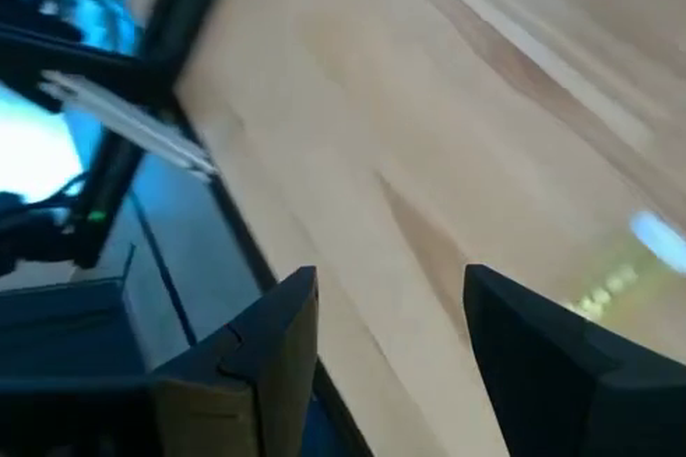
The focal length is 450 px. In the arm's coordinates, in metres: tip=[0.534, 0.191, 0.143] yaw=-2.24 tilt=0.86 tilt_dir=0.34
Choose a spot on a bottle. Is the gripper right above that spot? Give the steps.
Bottle: at (628, 274)
Where the gripper would land: (584, 261)
Offset right in the image ≈ 0.017 m
Offset up in the image ≈ -0.005 m
Image right, in the arm's axes = (cos(yaw), sin(yaw)) = (cos(-2.24), sin(-2.24)) = (-0.620, -0.784)
Image up, in the arm's axes = (-sin(yaw), cos(yaw)) = (0.784, -0.620)
Move = offset right × image right + offset up × image up = 0.017 × (-0.620, -0.784) + (-0.005) × (0.784, -0.620) = (-0.014, -0.010) m
New position = tip + move = (0.534, 0.191) + (-0.014, -0.010) = (0.520, 0.181) m
Distance to move = √((-0.014)² + (-0.010)²) = 0.017 m
Lined up (within 0.02 m)? 0.017 < 0.02, so yes
